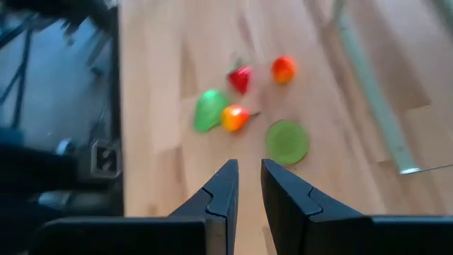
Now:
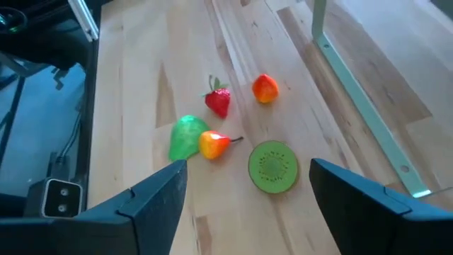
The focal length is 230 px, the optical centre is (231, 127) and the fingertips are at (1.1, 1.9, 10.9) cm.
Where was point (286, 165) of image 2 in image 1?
[298, 142]
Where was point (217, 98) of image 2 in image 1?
[239, 77]
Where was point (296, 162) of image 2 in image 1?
[305, 140]
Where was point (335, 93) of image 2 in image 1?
[347, 75]
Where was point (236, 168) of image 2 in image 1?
[253, 140]
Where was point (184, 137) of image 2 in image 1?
[207, 111]
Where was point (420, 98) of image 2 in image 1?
[424, 86]
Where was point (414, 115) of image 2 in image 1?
[415, 102]
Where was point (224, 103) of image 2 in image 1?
[245, 81]
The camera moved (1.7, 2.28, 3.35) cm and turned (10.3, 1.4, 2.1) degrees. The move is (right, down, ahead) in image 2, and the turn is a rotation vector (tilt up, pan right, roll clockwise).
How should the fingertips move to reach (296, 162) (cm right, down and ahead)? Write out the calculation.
Same point in image 1: (305, 140)
Lens distortion: small
Without the rotation = (305, 140) rotated by (-10.3, -1.4, -2.1) degrees = (302, 179)
Shift in y = 179 - 162 = 17 px
Pixels from centre = 179 - 127 = 52 px
Depth = (focal length * move down - pixels from centre * move ahead) / shift = (230 * 2.28 - 52 * 3.35) / 17 = (524.4 - 174.2) / 17 = 350.2 / 17 = 20.6 cm
Right of the camera = (x - centre x) * depth / focal length = (296 - 231) * 20.6 / 230 = 5.8 cm
Down from the camera = (y - centre y) * depth / focal length = (162 - 127) * 20.6 / 230 = 3.1 cm
Offset = (right, down, depth) - fingertips = (5.8, 3.1, 20.6) - (1.1, 1.9, 10.9) = (4.7, 1.2, 9.7) cm
Would closing now pinch that exact spot? no
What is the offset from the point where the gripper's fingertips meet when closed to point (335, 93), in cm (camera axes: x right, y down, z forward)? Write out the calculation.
Same point in image 1: (347, 75)
Lens distortion: small
Without the rotation = (347, 75) rotated by (-10.3, -1.4, -2.1) degrees = (336, 114)
Shift in y = 114 - 93 = 21 px
Pixels from centre = 114 - 127 = -13 px
Depth = (focal length * move down - pixels from centre * move ahead) / shift = (230 * 2.28 - (-13) * 3.35) / 21 = (524.4 - (-43.55)) / 21 = 567.95 / 21 = 27.0 cm
Right of the camera ≈ 12.4 cm
Down from the camera ≈ -4.1 cm
Offset = (right, down, depth) - fingertips = (12.4, -4.1, 27.0) - (1.1, 1.9, 10.9) = (11.3, -6.0, 16.1) cm
Would closing now pinch that exact spot? no
